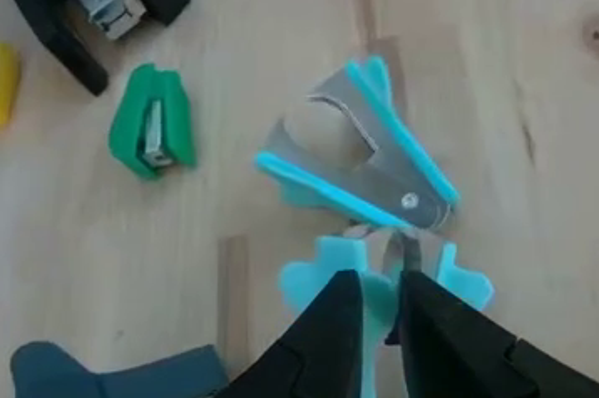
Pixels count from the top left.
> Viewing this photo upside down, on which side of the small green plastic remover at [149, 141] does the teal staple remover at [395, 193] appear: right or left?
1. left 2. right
1. left
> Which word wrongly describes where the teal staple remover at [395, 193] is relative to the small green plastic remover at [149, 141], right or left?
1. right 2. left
2. left
